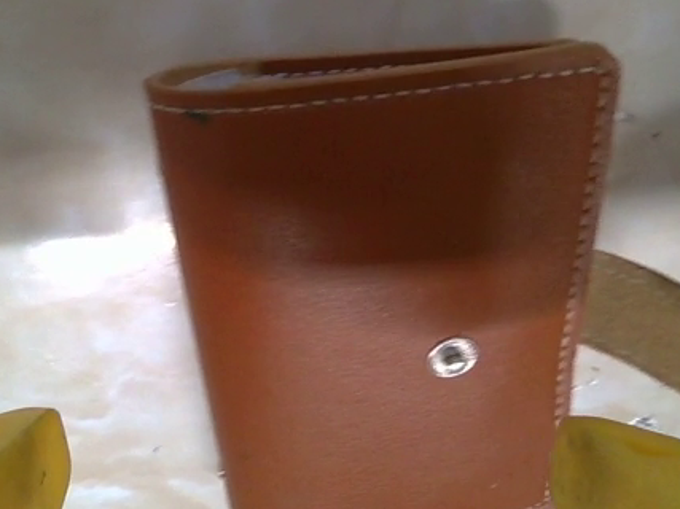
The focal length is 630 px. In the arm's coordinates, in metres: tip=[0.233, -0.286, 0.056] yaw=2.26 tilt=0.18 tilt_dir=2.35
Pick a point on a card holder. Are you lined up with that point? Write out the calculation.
Card holder: at (384, 213)
Spot straight below the gripper: (290, 362)
Gap right in the picture ≈ 0.015 m
Gap up in the picture ≈ 0.029 m
Picture right, in the arm's axes = (cos(yaw), sin(yaw)) = (cos(2.26), sin(2.26)) = (-0.636, 0.772)
Picture up, in the arm's axes = (-sin(yaw), cos(yaw)) = (-0.772, -0.636)
Move = gap right · picture right + gap up · picture up = 0.015 · (-0.636, 0.772) + 0.029 · (-0.772, -0.636) = (-0.032, -0.007) m
New position = tip + move = (0.233, -0.286) + (-0.032, -0.007) = (0.201, -0.293) m
Distance to move = √((-0.032)² + (-0.007)²) = 0.033 m
Lined up (within 0.02 m)? 0.033 ≥ 0.02, so no
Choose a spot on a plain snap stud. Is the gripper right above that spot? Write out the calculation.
Plain snap stud: at (451, 360)
Spot straight below the gripper: (290, 362)
Gap right in the picture ≈ 0.029 m
Gap up in the picture ≈ -0.001 m
Picture right, in the arm's axes = (cos(yaw), sin(yaw)) = (cos(2.26), sin(2.26)) = (-0.636, 0.772)
Picture up, in the arm's axes = (-sin(yaw), cos(yaw)) = (-0.772, -0.636)
Move = gap right · picture right + gap up · picture up = 0.029 · (-0.636, 0.772) + (-0.001) · (-0.772, -0.636) = (-0.018, 0.023) m
New position = tip + move = (0.233, -0.286) + (-0.018, 0.023) = (0.215, -0.263) m
Distance to move = √((-0.018)² + 0.023²) = 0.029 m
Lined up (within 0.02 m)? 0.029 ≥ 0.02, so no
